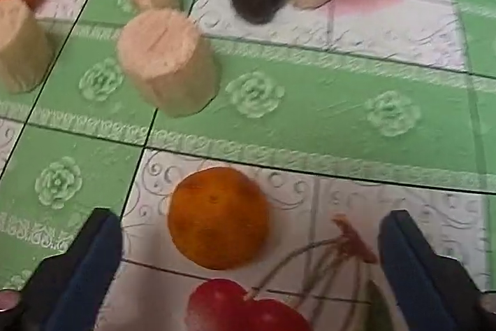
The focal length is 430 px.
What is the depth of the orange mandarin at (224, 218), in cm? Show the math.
Real size ≈ 3.2 cm
Opposite edges: (166, 218), (272, 218)
Apparent size = 272 - 166 = 106 px
Distance = focal length × real size / apparent size = 430 × 3.2 / 106 = 13.0 cm
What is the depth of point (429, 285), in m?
0.077
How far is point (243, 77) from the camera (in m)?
0.182
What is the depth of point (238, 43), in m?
0.192
